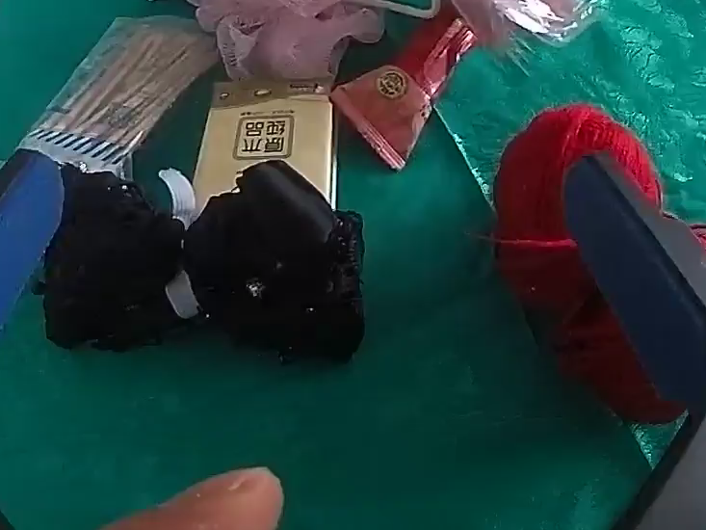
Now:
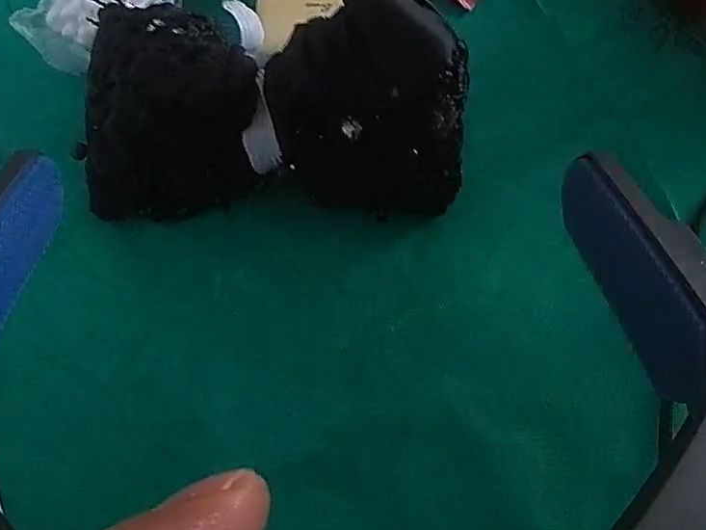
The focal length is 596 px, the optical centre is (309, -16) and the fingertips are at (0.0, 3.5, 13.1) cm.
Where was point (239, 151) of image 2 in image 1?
[164, 299]
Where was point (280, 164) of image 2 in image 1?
[198, 313]
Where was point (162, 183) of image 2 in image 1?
[104, 320]
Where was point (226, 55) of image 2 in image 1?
[152, 221]
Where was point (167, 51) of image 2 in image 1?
[102, 215]
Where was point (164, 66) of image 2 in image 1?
[99, 229]
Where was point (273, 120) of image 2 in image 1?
[189, 278]
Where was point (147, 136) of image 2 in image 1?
[87, 284]
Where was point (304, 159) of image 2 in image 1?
[219, 310]
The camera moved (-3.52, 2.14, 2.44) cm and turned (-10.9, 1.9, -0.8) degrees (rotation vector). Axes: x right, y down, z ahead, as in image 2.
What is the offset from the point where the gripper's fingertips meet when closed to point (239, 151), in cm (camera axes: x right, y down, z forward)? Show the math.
Match in image 1: (164, 299)
Lens distortion: too large to triangulate
Depth ≈ 16.2 cm
Right of the camera ≈ -2.0 cm
Down from the camera ≈ 4.7 cm
Offset = (right, down, depth) - fingertips = (-2.0, 4.7, 16.2) - (0.0, 3.5, 13.1) = (-2.0, 1.2, 3.1) cm
Between the fingers? no
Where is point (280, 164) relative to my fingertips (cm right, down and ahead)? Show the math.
Match in image 1: (198, 313)
Lens distortion: too large to triangulate
Depth ≈ 16.4 cm
Right of the camera = (x - centre x) * depth / focal length = (280 - 309) * 16.4 / 596 = -0.8 cm
Down from the camera = (y - centre y) * depth / focal length = (164 - (-16)) * 16.4 / 596 = 5.0 cm
Offset = (right, down, depth) - fingertips = (-0.8, 5.0, 16.4) - (0.0, 3.5, 13.1) = (-0.8, 1.5, 3.3) cm
Between the fingers? no
